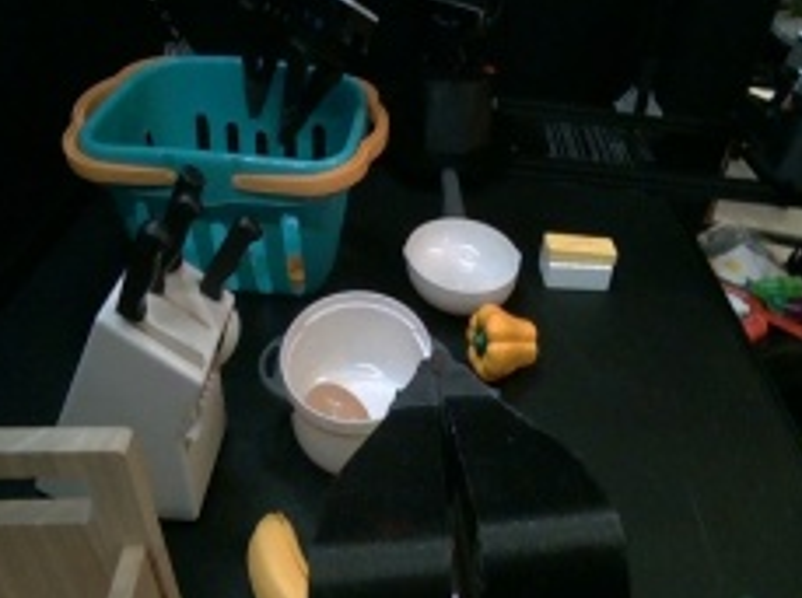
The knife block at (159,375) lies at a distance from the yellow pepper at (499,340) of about 0.25 m.
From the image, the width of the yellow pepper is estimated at 0.06 m.
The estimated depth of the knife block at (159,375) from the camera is 0.30 m.
